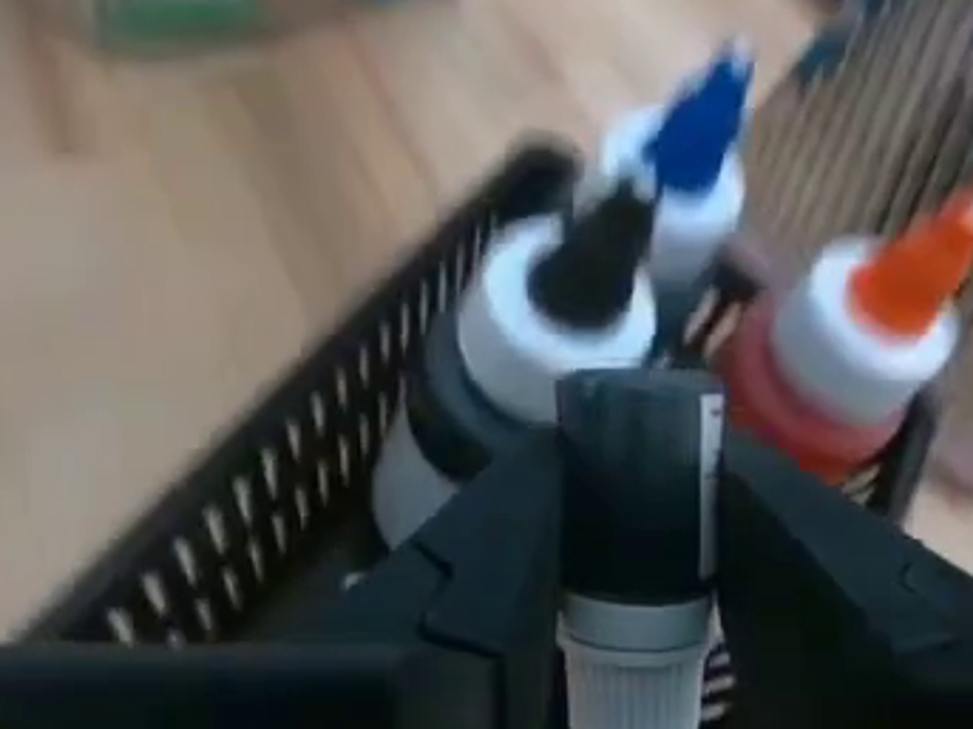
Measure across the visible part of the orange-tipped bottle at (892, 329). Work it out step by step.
Real size ≈ 2.6 cm
Edge pixels: (812, 270), (942, 366)
Size in pixels = √((942 − 812)² + (366 − 270)²) = 162 px
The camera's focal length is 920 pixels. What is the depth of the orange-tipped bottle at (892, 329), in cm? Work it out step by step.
Depth = focal length × real size ÷ size in pixels = 920 × 2.6 ÷ 162 = 14.8 cm
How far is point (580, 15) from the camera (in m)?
0.343
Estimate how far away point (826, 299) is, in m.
0.151
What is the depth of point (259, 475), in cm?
16.2
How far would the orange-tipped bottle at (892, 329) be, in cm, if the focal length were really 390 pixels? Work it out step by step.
Depth = focal length × real size ÷ size in pixels = 390 × 2.6 ÷ 162 = 6.3 cm
